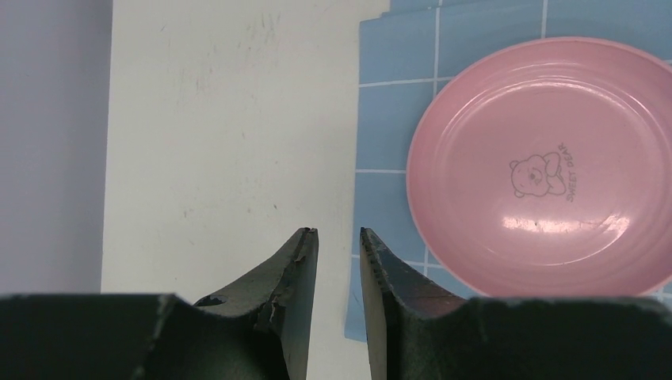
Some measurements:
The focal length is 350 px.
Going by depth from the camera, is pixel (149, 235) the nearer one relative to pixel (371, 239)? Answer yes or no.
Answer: No.
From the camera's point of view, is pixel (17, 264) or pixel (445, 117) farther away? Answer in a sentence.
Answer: For pixel (445, 117) versus pixel (17, 264), the deeper object is pixel (17, 264).
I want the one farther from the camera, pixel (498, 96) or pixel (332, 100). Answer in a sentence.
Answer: Given pixel (498, 96) and pixel (332, 100), the farther one from the lens is pixel (332, 100).
